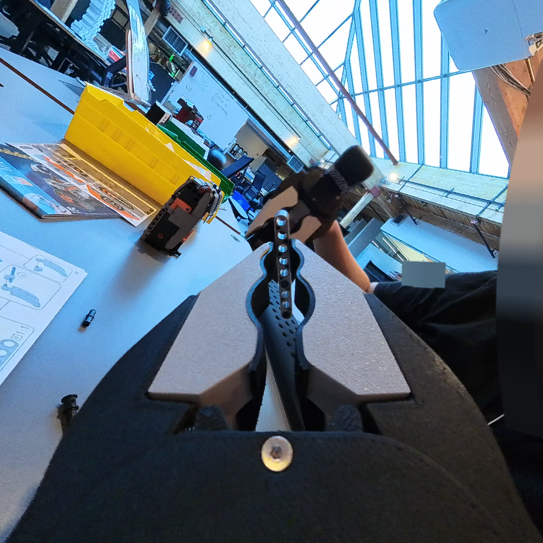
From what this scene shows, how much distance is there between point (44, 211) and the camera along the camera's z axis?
275 millimetres

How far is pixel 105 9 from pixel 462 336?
234.89 inches

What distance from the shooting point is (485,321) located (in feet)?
1.217

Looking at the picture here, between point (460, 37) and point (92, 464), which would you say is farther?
point (460, 37)

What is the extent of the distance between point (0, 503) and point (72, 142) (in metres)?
0.546

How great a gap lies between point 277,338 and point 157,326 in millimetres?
310

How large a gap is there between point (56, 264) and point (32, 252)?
0.018 meters

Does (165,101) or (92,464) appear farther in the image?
(165,101)

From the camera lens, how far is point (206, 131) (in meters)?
3.590

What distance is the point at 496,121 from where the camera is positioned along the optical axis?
2583 mm

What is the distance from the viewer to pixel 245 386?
0.234 feet

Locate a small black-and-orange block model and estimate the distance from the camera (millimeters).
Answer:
[180, 214], 369 millimeters

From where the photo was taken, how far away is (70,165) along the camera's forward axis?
0.404 meters

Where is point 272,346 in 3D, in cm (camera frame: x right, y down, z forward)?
(0.4, 10.3, 37.0)

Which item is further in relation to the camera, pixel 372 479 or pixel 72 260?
pixel 72 260

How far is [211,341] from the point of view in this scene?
7.9cm

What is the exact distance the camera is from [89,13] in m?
3.937

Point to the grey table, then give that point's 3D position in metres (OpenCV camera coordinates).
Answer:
(111, 259), at (-0.171, -0.013, 0.300)

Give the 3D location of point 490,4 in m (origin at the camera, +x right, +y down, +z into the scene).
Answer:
(1.346, -1.635, 1.535)
